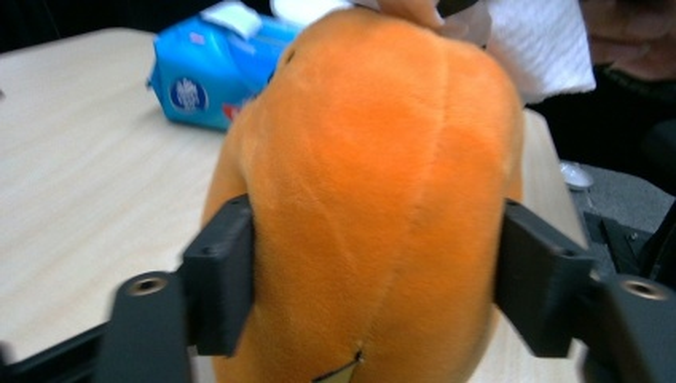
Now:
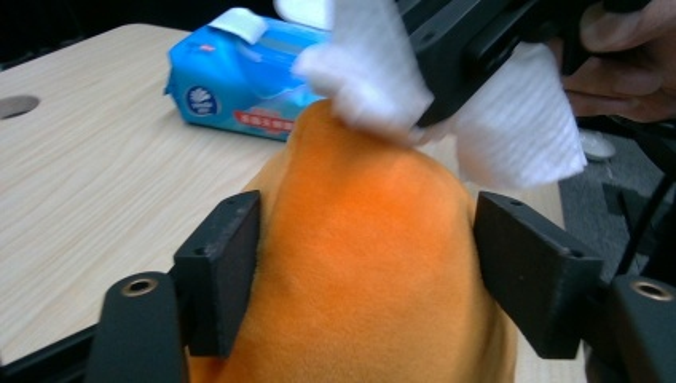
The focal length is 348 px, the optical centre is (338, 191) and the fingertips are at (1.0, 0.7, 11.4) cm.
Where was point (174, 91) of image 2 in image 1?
[158, 84]
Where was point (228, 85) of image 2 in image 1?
[218, 78]
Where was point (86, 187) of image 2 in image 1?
[48, 183]
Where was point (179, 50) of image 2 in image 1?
[166, 40]
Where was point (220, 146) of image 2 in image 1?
[206, 143]
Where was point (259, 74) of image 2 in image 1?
[252, 67]
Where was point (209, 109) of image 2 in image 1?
[196, 102]
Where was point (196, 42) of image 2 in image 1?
[185, 33]
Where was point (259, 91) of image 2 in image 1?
[251, 85]
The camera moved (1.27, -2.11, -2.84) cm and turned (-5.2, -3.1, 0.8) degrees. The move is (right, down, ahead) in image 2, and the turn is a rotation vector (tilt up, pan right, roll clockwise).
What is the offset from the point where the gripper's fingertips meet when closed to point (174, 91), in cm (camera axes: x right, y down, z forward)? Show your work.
Match in image 1: (158, 84)
Lens distortion: small
Without the rotation = (158, 84) rotated by (5.2, 3.1, -0.8) degrees = (174, 54)
Disparity in y = 54 - 91 = -37 px
Pixels from centre = 54 - 191 = -137 px
Depth = (focal length × move down - pixels from centre × move ahead) / disparity = (348 × (-2.11) - (-137) × (-2.84)) / (-37) = (-734.28 - 389.08) / (-37) = -1123.36 / (-37) = 30.4 cm
Right of the camera ≈ -14.4 cm
Down from the camera ≈ -8.8 cm
From the fingertips = (right, down, depth) - fingertips = (-14.4, -8.8, 30.4) - (1.0, 0.7, 11.4) = (-15.4, -9.5, 19.0) cm
Between the fingers? no
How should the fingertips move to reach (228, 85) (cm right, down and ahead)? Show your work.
Match in image 1: (218, 78)
Lens distortion: small
Without the rotation = (218, 78) rotated by (5.2, 3.1, -0.8) degrees = (233, 46)
Disparity in y = 46 - 85 = -39 px
Pixels from centre = 46 - 191 = -145 px
Depth = (focal length × move down - pixels from centre × move ahead) / disparity = (348 × (-2.11) - (-145) × (-2.84)) / (-39) = (-734.28 - 411.8) / (-39) = -1146.08 / (-39) = 29.4 cm
Right of the camera = (x - centre x) × depth / focal length = (228 - 338) × 29.4 / 348 = -9.3 cm
Down from the camera = (y - centre y) × depth / focal length = (85 - 191) × 29.4 / 348 = -9.0 cm
From the fingertips = (right, down, depth) - fingertips = (-9.3, -9.0, 29.4) - (1.0, 0.7, 11.4) = (-10.3, -9.7, 18.0) cm
Between the fingers? no
